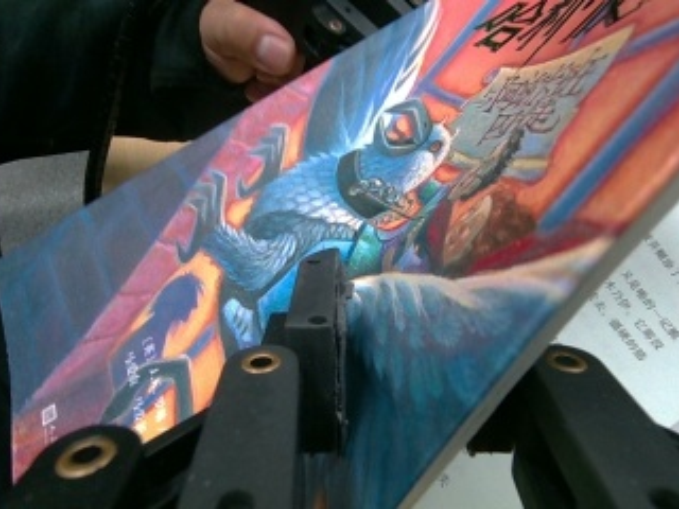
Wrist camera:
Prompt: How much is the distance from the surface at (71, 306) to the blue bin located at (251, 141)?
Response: No blue bin in this image

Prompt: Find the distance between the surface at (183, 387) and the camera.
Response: 106 mm

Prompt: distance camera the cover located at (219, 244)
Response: 135 mm

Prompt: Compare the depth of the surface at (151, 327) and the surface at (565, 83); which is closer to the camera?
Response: The surface at (565, 83)

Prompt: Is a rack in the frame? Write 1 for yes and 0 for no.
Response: 0

